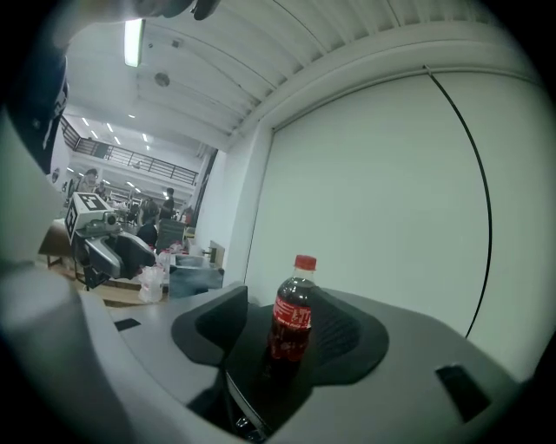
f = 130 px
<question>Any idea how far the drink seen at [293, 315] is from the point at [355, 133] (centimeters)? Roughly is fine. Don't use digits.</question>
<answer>One hundred six centimetres</answer>
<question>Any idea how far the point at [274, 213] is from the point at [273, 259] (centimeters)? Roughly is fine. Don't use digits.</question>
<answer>Forty-one centimetres</answer>
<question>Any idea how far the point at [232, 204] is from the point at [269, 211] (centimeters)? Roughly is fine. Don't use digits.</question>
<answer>Forty-seven centimetres</answer>
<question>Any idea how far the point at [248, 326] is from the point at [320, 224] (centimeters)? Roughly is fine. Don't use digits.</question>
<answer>Seventy-three centimetres</answer>
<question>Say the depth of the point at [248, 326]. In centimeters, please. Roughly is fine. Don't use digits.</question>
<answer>Twenty-one centimetres</answer>
